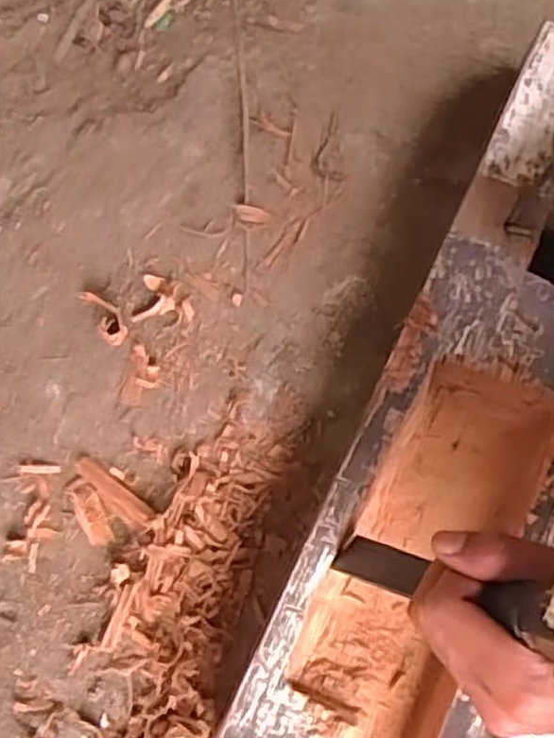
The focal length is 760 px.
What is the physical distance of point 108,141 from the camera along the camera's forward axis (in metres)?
0.579

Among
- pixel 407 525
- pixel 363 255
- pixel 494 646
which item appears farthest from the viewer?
pixel 363 255

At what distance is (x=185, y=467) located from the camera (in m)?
0.519

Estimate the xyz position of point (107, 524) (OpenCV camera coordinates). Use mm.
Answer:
(-115, 105, 513)

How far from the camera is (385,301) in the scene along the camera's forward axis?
21.84 inches

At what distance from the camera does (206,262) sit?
55.1cm

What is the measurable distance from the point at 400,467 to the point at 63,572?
0.235m

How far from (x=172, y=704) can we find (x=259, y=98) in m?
0.439

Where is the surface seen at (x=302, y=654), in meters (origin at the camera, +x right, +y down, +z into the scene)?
(0.015, 0.168, 0.448)

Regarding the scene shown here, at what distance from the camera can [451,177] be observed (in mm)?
575

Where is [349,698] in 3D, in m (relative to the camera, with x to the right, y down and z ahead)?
(0.043, 0.196, 0.452)

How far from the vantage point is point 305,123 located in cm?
58.0

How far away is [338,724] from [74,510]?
0.720 feet

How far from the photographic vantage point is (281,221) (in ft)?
1.845

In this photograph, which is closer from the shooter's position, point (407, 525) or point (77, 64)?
point (407, 525)

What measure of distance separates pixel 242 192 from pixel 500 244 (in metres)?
0.193

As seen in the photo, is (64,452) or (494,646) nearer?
(494,646)

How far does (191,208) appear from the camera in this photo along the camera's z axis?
56.3 centimetres

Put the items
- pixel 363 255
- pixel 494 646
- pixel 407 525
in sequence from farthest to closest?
pixel 363 255, pixel 407 525, pixel 494 646

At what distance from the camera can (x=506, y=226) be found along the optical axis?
500 millimetres

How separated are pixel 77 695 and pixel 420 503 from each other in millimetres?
253

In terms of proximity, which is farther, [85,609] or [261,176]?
[261,176]
